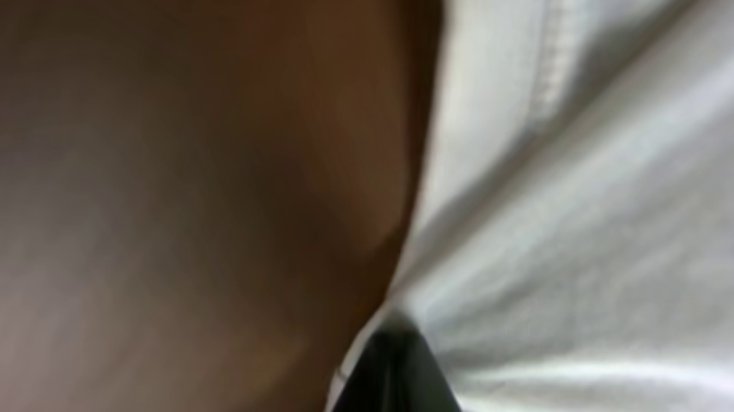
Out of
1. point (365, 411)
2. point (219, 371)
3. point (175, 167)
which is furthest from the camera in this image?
point (219, 371)

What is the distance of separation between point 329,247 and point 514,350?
4.5cm

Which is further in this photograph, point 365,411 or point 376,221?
point 376,221

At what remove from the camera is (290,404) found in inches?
4.55

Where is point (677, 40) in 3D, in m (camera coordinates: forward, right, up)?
(0.085, 0.053, 0.028)

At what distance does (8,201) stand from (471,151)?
0.078 meters

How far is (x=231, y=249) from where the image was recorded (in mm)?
97

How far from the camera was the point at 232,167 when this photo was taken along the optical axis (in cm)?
8.9

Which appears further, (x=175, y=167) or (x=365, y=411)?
(x=175, y=167)

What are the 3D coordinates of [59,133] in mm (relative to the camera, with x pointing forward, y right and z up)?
(86, -48, 12)

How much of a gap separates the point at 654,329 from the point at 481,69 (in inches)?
2.71

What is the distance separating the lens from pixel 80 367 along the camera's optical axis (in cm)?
10.9

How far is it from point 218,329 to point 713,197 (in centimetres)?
10.0

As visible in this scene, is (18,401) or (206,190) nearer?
(206,190)

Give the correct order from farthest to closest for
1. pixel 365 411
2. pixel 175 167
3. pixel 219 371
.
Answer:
pixel 219 371, pixel 175 167, pixel 365 411

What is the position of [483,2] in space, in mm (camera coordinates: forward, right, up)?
(82, 19, 33)

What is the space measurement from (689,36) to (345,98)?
5.9 cm

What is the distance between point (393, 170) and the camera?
0.297ft

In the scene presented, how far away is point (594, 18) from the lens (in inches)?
3.30

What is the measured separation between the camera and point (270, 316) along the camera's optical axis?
10.4 cm

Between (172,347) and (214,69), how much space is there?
0.057 metres

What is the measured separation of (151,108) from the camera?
84 mm

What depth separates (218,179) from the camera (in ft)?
0.296
